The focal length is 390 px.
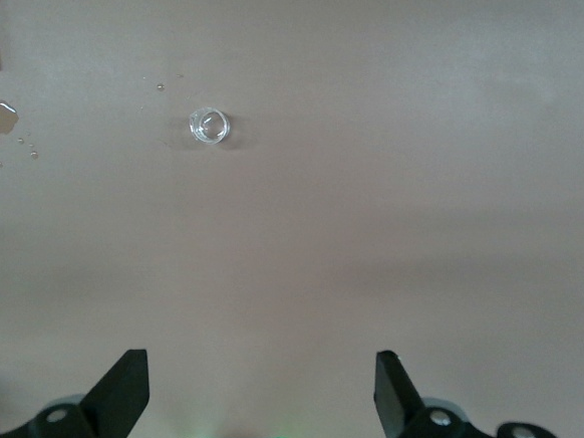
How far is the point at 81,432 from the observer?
0.100m

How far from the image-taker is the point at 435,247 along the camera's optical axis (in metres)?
0.637

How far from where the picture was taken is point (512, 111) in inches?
23.23

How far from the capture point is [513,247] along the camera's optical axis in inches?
25.34

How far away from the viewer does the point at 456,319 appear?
67.1 cm

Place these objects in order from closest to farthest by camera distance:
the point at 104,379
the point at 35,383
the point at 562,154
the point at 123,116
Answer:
the point at 104,379
the point at 123,116
the point at 562,154
the point at 35,383

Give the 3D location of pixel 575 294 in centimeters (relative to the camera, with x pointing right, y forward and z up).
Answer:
(49.2, 67.0, -13.2)

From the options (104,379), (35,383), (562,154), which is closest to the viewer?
(104,379)

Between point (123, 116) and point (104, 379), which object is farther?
point (123, 116)

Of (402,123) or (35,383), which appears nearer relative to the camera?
(402,123)

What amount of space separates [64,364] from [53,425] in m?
0.671

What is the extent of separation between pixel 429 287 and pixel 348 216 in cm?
19.0

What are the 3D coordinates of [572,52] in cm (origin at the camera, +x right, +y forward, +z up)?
(41.7, 57.4, 24.7)

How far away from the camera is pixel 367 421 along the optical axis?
0.712 metres

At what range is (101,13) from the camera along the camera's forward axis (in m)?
0.532

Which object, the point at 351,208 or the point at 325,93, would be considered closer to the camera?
the point at 325,93

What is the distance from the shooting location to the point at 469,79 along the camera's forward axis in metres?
0.576

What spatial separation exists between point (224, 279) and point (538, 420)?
0.648 metres

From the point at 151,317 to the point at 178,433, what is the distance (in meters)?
0.233

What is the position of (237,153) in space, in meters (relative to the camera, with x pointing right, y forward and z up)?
(-0.082, 0.586, 0.099)

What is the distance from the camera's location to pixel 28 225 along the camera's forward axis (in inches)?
23.50

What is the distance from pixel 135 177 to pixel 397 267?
44.0cm

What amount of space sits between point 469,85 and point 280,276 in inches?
16.24
